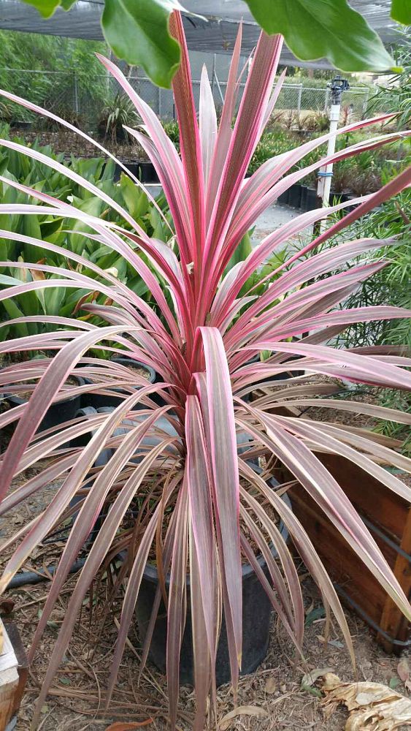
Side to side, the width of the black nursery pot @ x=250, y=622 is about 0.33 m.
